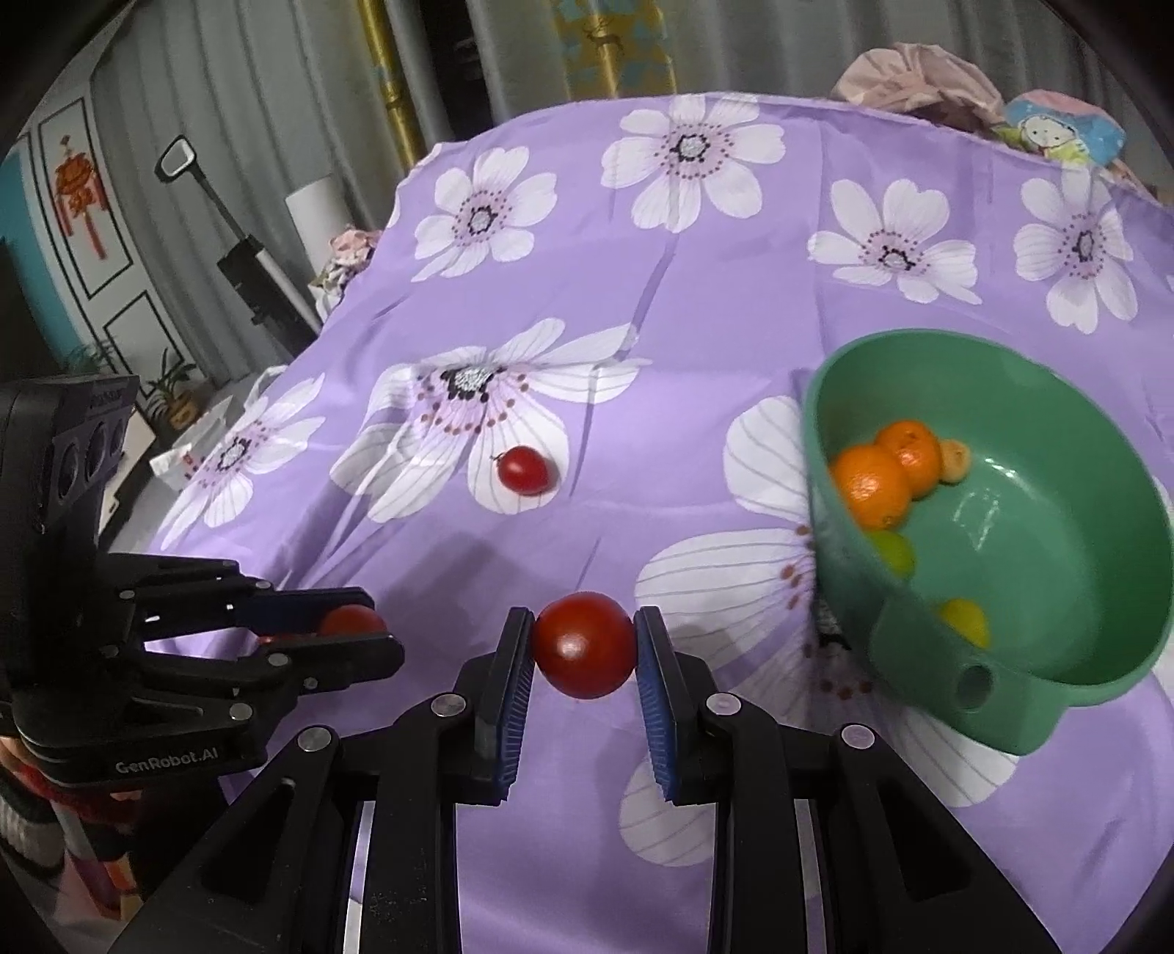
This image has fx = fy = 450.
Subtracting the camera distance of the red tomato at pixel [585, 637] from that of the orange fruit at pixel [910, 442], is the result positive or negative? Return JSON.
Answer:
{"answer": "positive"}
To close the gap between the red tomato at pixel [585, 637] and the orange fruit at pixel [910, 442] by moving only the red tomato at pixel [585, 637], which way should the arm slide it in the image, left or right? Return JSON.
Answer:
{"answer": "right"}
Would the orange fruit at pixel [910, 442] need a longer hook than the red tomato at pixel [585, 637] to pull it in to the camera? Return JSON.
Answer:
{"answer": "yes"}
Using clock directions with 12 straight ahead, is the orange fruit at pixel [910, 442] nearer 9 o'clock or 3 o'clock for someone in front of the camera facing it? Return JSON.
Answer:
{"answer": "9 o'clock"}
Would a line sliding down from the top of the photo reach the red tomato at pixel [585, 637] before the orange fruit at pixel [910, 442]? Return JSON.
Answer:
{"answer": "no"}
